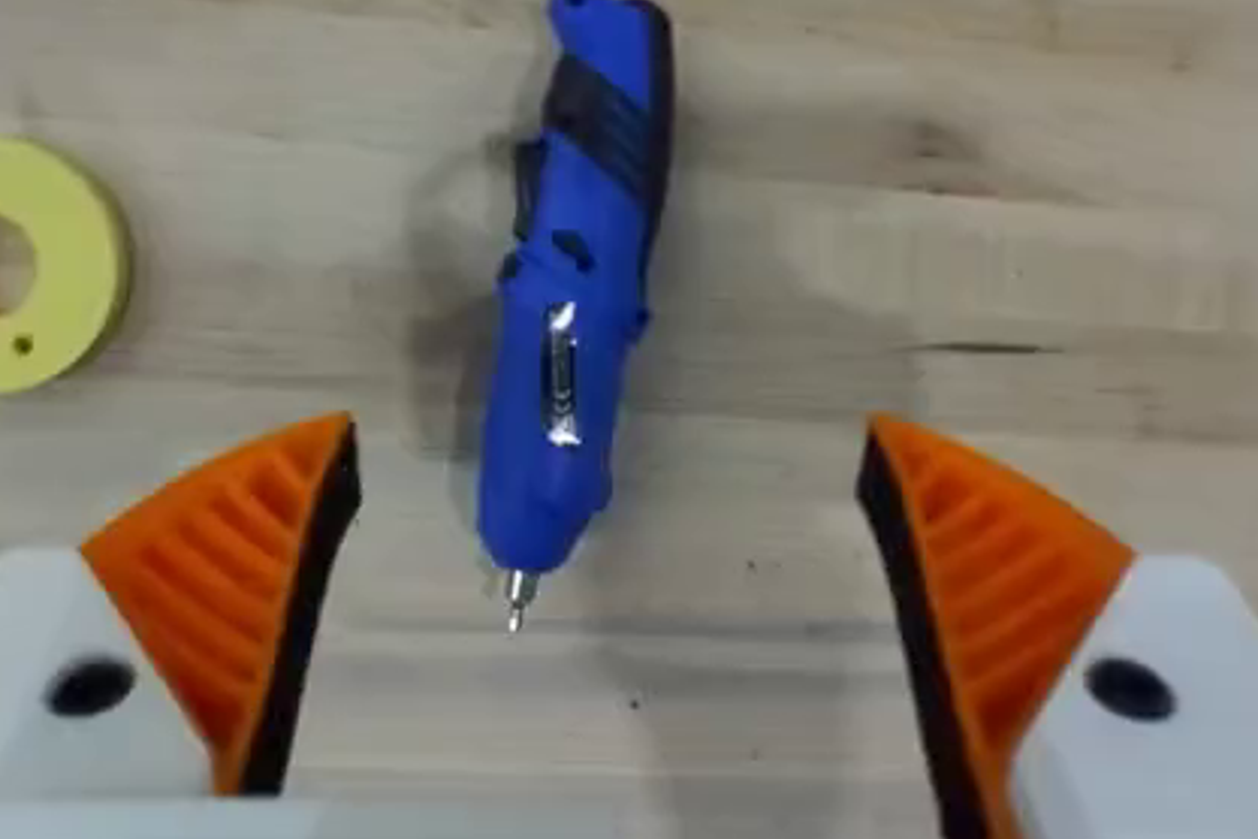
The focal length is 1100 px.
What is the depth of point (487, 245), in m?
0.41
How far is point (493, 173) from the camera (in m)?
0.41
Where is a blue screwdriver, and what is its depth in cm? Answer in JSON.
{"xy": [595, 161], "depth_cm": 37.5}
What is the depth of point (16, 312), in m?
0.39
